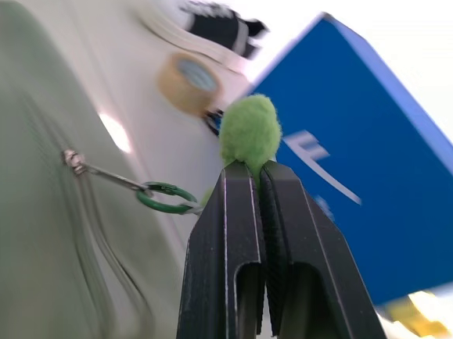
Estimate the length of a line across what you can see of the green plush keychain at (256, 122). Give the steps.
Real span ~ 2.2 cm
Opposite edges: (233, 162), (270, 101)
Span in the image = sqrt((270 - 233)**2 + (162 - 101)**2) = 71 px
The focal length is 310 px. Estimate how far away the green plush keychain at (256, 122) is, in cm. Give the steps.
Depth = focal length * real span / span in the image = 310 * 2.2 / 71 = 9.6 cm
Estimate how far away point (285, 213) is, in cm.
6.6
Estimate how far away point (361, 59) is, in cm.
30.4
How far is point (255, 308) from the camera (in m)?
0.061
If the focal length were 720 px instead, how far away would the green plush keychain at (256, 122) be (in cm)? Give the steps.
Depth = focal length * real span / span in the image = 720 * 2.2 / 71 = 22.3 cm
